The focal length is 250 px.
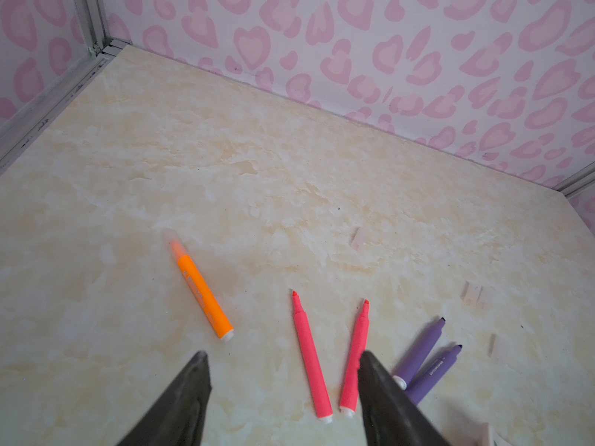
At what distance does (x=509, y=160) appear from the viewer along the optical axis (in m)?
0.69

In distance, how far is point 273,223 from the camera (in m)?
0.35

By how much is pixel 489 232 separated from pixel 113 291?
2.051ft

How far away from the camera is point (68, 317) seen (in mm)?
218

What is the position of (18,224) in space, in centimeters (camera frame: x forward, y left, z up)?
(24.2, 29.2, -0.2)

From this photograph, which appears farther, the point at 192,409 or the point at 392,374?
the point at 392,374

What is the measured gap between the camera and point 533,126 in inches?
24.54

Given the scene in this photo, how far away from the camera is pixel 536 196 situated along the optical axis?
668 millimetres

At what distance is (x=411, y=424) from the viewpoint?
6.4 cm

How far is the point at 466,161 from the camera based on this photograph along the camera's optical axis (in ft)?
2.13

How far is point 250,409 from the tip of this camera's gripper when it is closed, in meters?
0.18

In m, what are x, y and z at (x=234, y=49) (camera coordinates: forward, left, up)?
(0.498, 0.129, 0.328)

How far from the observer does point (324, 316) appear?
30.5 cm

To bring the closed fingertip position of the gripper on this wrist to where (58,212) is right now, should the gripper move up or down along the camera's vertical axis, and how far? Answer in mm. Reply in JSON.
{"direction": "up", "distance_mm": 62}

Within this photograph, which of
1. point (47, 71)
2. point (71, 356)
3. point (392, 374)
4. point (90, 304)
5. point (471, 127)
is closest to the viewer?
point (71, 356)

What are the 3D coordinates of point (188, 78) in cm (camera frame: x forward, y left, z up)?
(46.1, 20.8, 25.6)

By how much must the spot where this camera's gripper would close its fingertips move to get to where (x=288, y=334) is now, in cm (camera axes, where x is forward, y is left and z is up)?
(18.5, 0.5, -6.5)

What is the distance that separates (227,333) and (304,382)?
0.09 m

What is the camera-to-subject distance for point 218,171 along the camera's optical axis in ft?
1.21

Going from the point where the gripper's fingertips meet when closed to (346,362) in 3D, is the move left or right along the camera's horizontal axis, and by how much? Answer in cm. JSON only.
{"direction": "right", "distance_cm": 6.1}

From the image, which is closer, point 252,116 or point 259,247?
point 259,247

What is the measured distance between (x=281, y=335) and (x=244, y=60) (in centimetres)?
50.2

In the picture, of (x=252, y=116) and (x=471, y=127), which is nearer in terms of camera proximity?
(x=252, y=116)

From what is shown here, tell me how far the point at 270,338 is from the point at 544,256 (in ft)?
1.93

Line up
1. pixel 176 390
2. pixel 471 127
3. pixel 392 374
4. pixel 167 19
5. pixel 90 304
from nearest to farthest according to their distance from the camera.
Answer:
pixel 176 390, pixel 90 304, pixel 392 374, pixel 167 19, pixel 471 127

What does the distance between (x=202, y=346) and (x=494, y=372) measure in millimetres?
375

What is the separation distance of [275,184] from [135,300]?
9.24 inches
